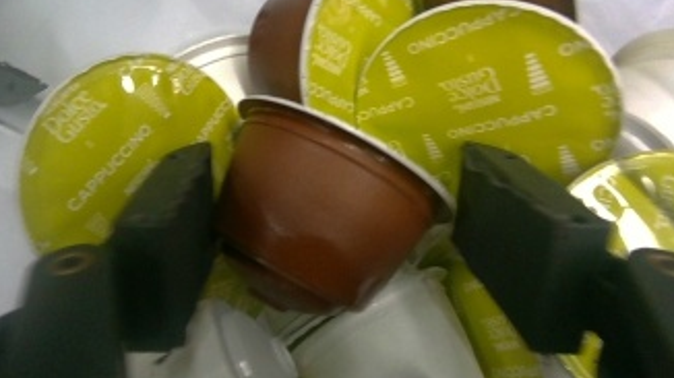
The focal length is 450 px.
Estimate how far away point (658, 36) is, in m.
0.118
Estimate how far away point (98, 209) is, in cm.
8.1
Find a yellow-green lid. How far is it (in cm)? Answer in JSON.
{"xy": [141, 106], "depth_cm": 9.1}
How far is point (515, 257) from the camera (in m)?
0.072
